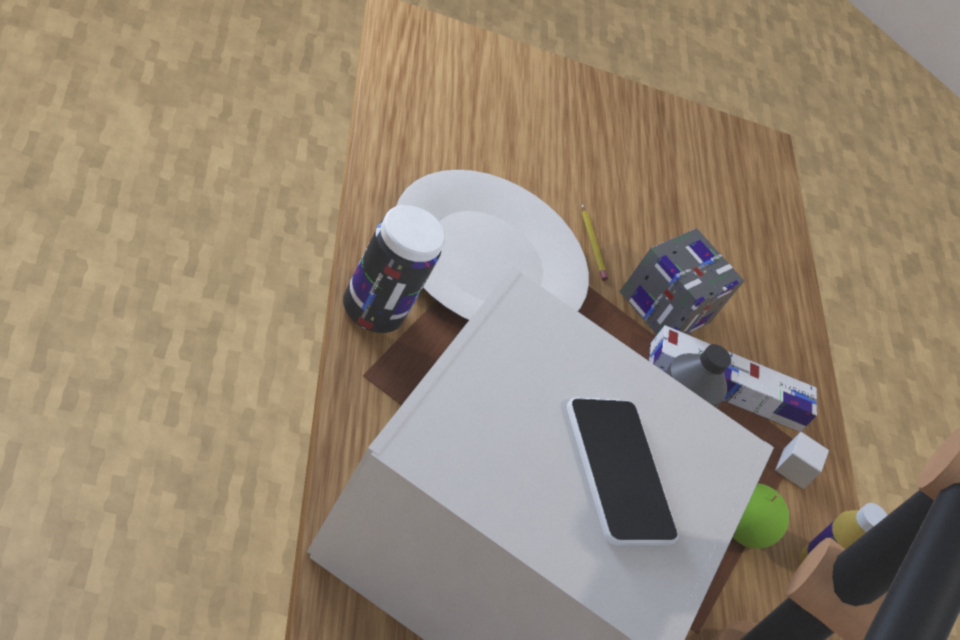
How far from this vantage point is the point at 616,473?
1243mm

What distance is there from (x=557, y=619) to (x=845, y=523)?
0.43 m

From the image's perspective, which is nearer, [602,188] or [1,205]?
[602,188]

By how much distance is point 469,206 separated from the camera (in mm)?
1659

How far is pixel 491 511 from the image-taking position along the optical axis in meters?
1.17

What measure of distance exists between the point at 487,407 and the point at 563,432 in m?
0.07

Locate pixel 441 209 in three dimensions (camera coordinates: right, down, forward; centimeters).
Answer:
(-4.5, -12.9, 163.5)

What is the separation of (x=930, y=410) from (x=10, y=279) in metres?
2.06

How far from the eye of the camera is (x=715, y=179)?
189.3 cm

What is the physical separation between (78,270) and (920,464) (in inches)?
73.41

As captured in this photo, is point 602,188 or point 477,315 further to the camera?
point 602,188

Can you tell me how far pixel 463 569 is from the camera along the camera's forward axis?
47.07 inches

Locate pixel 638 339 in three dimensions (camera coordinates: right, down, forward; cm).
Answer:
(18.5, 2.3, 163.8)

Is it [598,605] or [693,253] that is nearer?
[598,605]

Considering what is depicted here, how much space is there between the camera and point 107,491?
232.1 centimetres

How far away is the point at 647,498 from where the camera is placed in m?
1.24

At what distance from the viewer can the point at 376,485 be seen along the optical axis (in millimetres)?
1183
